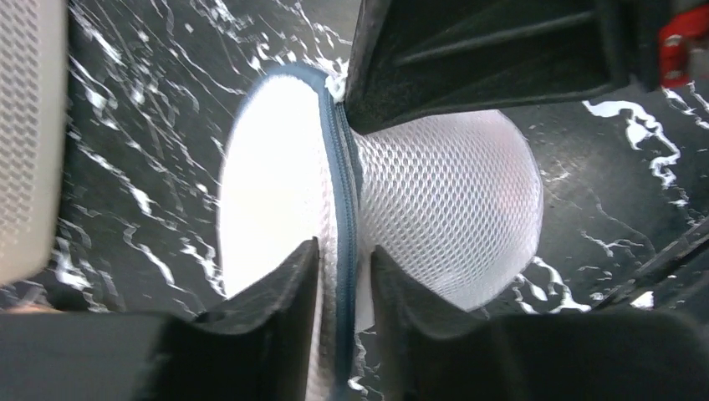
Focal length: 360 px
Q: depth from camera for the point at <317, 271>
Roughly is fine.
A: About 13cm
Q: Please report the distance between the lens and the point at <36, 78>. Roughly is fine.
A: About 32cm
Q: i need the depth for the point at <87, 134>
Roughly is fine.
A: About 36cm
Q: Could you figure out which of the point at <684, 48> and the point at <411, 135> is farther away?
A: The point at <411, 135>
Q: The point at <610, 303> and the point at <535, 88>: which one is nearer to the camera?
A: The point at <535, 88>
Q: How far does the point at <317, 271> sit from the point at <684, 48>? Roughly is fine.
A: About 11cm
Q: How far is it from the point at <411, 135> over to the point at <535, 88>? Roughly is fine.
A: About 6cm
Q: Distance, the point at <87, 134> to the point at <610, 303>? Roughly is fine.
A: About 50cm
